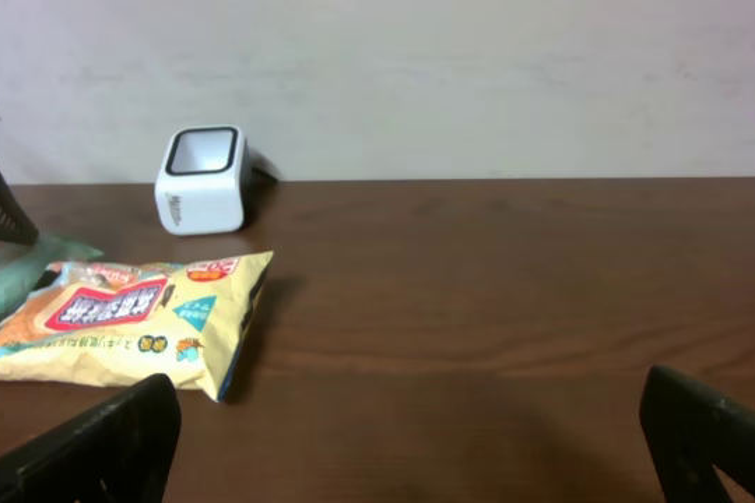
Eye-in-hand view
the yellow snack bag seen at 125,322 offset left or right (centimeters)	19.3 to the left
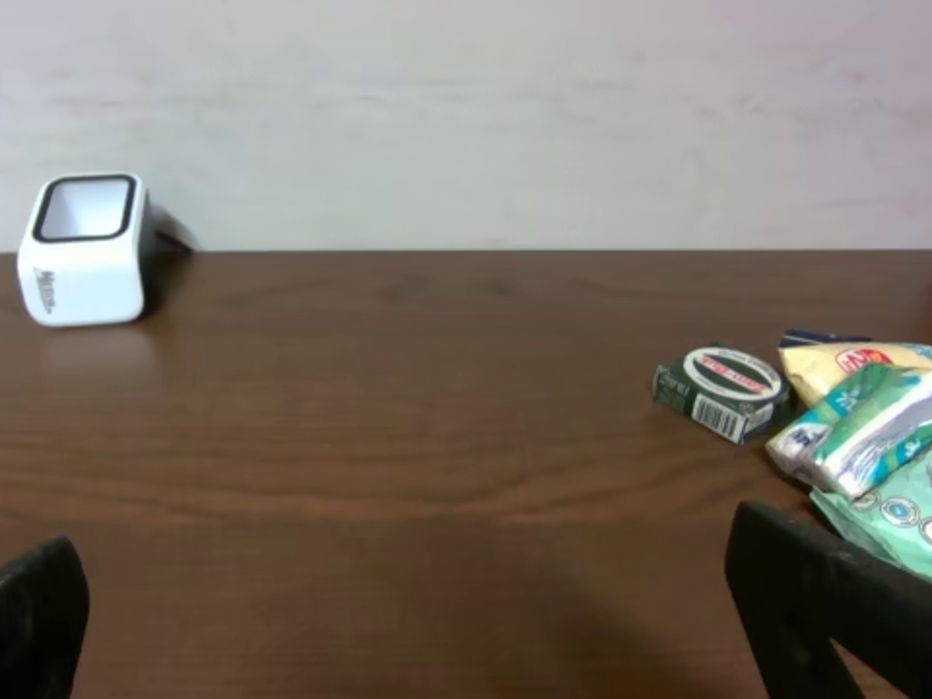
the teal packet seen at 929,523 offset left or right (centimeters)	23.8 to the right
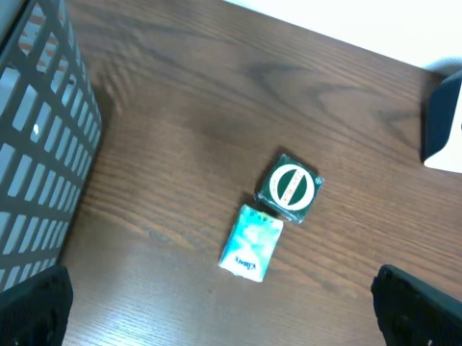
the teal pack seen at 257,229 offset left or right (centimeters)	4.3 to the right
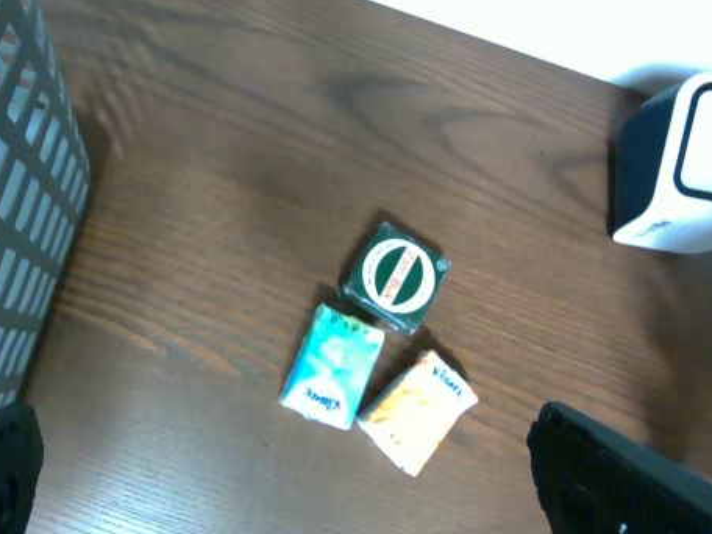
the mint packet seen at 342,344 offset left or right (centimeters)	4.3 to the right
